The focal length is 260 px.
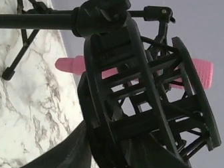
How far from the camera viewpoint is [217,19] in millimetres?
473

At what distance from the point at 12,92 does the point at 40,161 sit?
0.41 meters

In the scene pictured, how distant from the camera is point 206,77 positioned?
336mm

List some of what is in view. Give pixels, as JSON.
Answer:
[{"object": "shock mount", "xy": [143, 97]}]

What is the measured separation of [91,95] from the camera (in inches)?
4.91

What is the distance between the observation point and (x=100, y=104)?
0.12 m

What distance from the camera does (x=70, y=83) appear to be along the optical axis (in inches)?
26.11

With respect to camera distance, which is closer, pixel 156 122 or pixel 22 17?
pixel 156 122

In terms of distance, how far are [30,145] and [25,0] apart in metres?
0.28

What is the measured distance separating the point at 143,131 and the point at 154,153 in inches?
1.12

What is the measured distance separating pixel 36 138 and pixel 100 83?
45.9 cm

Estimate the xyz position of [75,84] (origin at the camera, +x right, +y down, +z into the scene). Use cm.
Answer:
(-9.5, 0.1, 68.7)

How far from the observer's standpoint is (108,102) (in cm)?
12.9

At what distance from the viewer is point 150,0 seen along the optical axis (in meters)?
0.50

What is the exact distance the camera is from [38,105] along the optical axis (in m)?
0.55

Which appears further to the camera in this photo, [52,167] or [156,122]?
[156,122]

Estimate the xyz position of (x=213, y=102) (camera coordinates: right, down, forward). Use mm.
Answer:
(231, 43, 583)

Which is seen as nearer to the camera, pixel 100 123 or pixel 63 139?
pixel 100 123
